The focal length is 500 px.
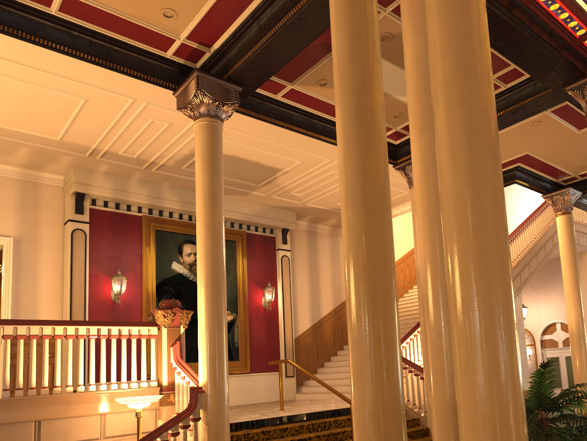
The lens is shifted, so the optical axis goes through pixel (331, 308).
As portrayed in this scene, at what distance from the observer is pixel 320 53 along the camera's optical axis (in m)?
6.40

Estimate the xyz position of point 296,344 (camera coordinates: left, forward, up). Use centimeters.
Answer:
(94, 1315, -93)

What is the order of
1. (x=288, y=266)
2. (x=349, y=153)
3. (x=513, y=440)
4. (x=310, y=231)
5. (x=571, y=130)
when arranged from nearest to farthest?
(x=513, y=440) → (x=349, y=153) → (x=571, y=130) → (x=288, y=266) → (x=310, y=231)

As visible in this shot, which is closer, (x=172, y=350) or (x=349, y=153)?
(x=349, y=153)

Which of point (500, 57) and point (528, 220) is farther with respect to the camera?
point (528, 220)

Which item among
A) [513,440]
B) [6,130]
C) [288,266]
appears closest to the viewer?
[513,440]

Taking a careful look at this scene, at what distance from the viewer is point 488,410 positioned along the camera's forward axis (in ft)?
8.23

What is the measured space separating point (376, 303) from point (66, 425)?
466 centimetres

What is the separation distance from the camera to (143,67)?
6192 mm

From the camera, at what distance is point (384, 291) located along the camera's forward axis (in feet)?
10.5

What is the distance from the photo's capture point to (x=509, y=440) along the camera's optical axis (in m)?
2.48

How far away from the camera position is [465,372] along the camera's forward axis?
102 inches

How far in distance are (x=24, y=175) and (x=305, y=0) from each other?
23.1 ft

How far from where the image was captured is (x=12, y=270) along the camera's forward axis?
9108mm

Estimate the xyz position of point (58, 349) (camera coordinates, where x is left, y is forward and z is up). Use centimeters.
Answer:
(330, 602, -49)

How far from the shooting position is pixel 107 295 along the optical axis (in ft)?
32.5

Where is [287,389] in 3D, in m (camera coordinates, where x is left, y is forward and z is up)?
(1.10, 12.37, -1.97)

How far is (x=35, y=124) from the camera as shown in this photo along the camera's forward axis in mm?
7856

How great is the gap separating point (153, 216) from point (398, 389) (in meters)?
9.04

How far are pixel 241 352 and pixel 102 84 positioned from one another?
6433 millimetres

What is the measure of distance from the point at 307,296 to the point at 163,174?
5083mm

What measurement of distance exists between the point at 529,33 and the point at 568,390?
4730 millimetres

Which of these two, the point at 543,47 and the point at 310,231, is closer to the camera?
the point at 543,47
